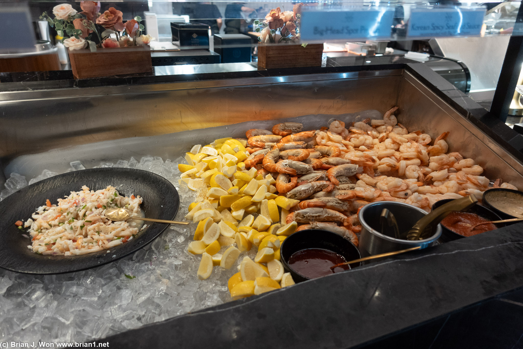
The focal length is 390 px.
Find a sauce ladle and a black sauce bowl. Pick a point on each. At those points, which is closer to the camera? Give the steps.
Sauce ladle: pixel (125, 215), depth ≈ 83.2 cm
Black sauce bowl: pixel (316, 243), depth ≈ 74.6 cm
Compare the depths: 74.6 < 83.2
Closer to the camera: black sauce bowl
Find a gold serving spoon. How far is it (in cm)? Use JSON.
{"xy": [376, 256], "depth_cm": 62.7}
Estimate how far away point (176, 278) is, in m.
0.712
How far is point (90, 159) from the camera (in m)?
1.039
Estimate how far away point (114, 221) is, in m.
0.824
